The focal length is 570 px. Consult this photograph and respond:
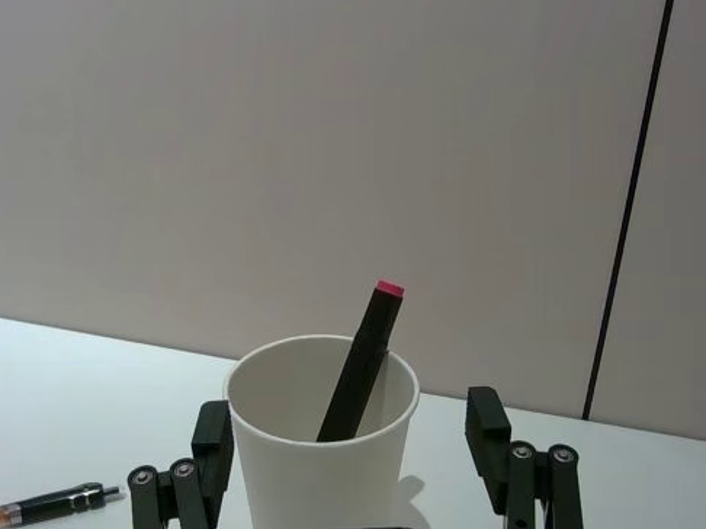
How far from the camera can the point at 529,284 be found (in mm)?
394

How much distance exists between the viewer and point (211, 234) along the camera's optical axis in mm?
446

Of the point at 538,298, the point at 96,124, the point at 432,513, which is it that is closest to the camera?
the point at 432,513

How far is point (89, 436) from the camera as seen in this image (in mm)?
394

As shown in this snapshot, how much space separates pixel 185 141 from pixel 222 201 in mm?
52

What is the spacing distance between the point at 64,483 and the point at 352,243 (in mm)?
246

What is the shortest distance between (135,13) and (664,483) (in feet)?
1.550

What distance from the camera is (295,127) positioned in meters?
0.398

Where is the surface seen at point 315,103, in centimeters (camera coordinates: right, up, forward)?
(-2.5, 11.0, 38.8)

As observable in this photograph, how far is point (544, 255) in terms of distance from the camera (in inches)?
15.13

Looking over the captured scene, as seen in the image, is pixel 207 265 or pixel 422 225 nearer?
pixel 422 225

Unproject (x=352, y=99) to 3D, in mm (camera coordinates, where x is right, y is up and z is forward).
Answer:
(-1, 111, 381)

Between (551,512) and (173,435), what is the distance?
0.324 metres

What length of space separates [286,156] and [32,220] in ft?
0.813

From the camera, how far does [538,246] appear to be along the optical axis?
0.383 meters

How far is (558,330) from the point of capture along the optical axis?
0.400 meters

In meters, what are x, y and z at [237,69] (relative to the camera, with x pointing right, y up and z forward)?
(-0.081, 0.137, 0.393)

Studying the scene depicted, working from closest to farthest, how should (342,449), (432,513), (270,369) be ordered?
(342,449), (270,369), (432,513)

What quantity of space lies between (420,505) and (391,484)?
13.3cm

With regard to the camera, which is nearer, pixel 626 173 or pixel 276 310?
pixel 626 173

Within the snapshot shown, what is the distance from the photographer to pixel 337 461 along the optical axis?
22.0 centimetres

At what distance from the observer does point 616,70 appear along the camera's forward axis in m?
0.335

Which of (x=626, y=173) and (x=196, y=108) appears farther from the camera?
(x=196, y=108)
